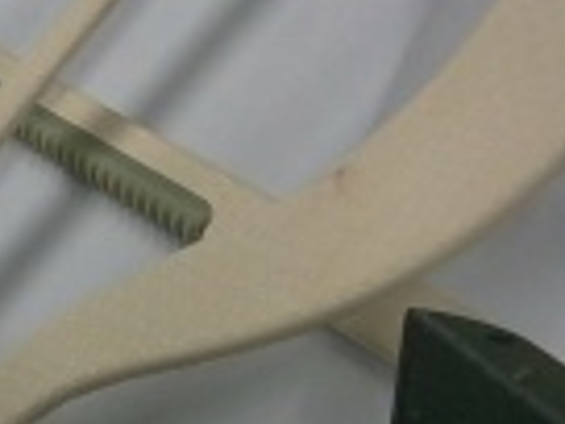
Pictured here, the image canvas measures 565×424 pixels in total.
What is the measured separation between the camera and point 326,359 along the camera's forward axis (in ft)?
0.399

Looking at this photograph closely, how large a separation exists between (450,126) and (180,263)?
32mm

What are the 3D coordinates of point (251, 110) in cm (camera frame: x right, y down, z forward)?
(-0.6, -1.6, 14.8)

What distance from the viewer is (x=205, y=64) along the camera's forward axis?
154 mm

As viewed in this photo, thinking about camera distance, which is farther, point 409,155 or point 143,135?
point 143,135

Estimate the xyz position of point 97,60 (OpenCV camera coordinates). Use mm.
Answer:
(-32, -26, 157)

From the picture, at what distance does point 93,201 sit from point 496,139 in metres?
0.062

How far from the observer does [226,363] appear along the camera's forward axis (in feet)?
0.401

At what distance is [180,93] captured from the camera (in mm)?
151

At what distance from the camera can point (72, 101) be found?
0.150 meters

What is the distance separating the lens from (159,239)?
134mm

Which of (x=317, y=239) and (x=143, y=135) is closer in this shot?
(x=317, y=239)

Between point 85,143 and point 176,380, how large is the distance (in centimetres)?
4.4

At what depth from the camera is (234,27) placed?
0.159 meters

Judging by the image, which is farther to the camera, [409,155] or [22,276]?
[22,276]

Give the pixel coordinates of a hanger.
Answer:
(330, 222)

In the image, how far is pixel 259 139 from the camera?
5.69 inches

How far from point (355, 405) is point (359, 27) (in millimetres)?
66
